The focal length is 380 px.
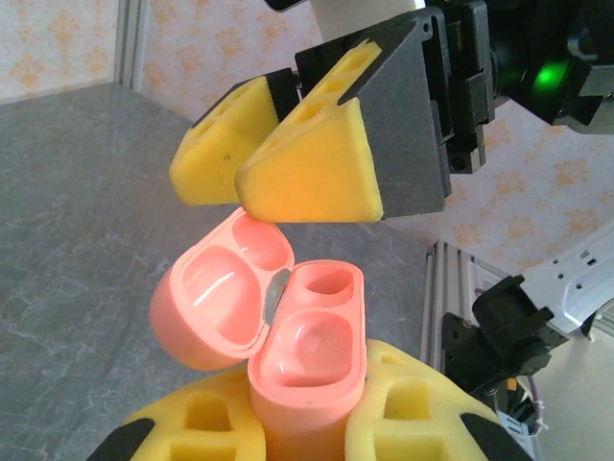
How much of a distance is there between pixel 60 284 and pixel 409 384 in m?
0.41

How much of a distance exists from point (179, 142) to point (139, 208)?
0.21 m

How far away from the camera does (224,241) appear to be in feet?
0.27

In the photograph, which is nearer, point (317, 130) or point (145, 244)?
point (317, 130)

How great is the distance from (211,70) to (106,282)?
1.642 feet

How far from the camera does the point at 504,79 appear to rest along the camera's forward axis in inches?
7.67

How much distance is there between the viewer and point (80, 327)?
354 mm

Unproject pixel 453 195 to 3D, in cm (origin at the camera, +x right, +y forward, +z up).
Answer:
(28.2, 70.3, 6.7)

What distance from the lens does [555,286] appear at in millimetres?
379

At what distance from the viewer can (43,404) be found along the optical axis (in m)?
0.30

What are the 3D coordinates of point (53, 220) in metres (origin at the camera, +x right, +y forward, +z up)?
(-0.291, 0.437, 0.013)

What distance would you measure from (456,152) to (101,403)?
1.089 feet

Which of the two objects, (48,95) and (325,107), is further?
(48,95)

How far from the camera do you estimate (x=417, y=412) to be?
0.07 meters

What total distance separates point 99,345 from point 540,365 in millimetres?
446

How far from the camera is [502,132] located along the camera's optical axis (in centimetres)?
62.5

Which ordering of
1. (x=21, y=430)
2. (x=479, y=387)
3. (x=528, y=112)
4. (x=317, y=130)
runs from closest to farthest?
(x=317, y=130)
(x=21, y=430)
(x=479, y=387)
(x=528, y=112)

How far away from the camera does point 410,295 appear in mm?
582

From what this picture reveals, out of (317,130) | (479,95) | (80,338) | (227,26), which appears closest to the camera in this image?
(317,130)

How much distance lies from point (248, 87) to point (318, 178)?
80 millimetres

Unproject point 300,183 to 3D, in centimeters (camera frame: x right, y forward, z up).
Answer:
(0.0, 10.1, 1.3)

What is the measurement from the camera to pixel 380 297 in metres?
0.55

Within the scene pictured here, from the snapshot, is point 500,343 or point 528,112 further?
point 528,112
